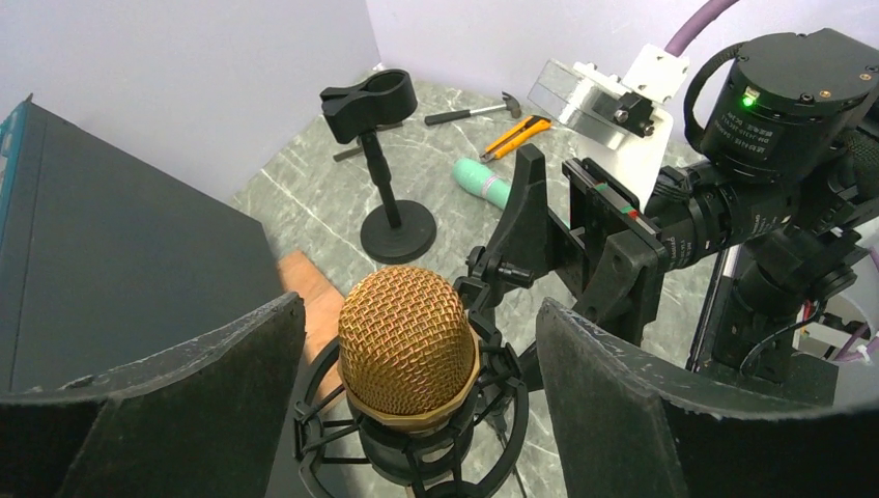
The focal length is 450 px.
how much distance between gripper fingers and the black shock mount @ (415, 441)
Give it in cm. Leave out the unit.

5.0

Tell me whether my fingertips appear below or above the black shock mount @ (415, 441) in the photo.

above

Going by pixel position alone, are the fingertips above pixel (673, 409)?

yes

